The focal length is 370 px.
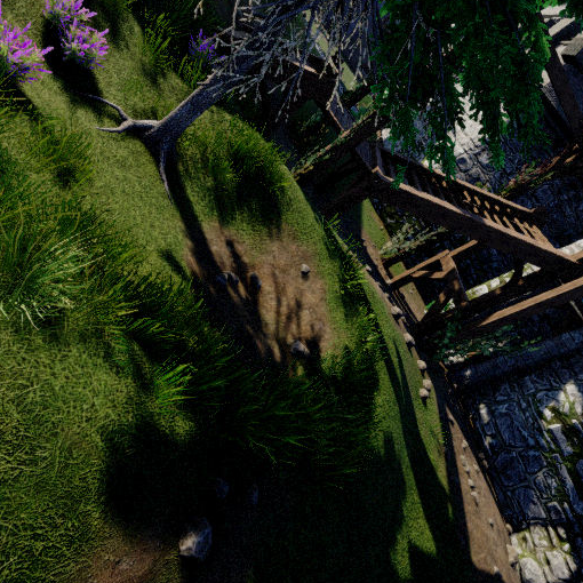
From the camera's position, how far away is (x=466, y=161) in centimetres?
1755

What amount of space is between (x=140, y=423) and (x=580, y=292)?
393 inches

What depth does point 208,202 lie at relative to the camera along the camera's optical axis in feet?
19.6

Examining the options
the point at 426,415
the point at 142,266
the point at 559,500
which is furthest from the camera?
the point at 559,500

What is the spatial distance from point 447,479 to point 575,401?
17.1 ft

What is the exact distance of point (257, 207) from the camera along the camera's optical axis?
6681 millimetres

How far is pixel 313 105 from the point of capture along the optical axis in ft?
61.3

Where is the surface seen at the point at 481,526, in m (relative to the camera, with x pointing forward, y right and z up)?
(8.18, 4.26, -5.26)

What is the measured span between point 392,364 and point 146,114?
21.1ft

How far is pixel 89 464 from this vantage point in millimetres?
2813

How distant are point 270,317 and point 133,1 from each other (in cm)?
585

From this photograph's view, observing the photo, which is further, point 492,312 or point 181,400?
point 492,312

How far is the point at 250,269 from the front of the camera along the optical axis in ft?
20.3

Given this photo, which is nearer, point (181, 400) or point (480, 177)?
point (181, 400)

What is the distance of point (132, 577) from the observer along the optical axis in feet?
9.44

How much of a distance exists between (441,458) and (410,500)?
182cm

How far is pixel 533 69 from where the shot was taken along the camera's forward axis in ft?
8.06

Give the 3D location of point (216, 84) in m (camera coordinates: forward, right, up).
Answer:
(5.01, -1.03, 2.83)

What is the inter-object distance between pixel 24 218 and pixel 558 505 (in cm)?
1383

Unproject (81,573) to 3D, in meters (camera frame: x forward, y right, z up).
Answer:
(2.63, -1.52, -2.05)

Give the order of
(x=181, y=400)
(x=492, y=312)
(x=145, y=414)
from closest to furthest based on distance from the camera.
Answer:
(x=145, y=414) → (x=181, y=400) → (x=492, y=312)

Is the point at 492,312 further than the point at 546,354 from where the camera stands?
Yes

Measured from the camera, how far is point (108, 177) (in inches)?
184
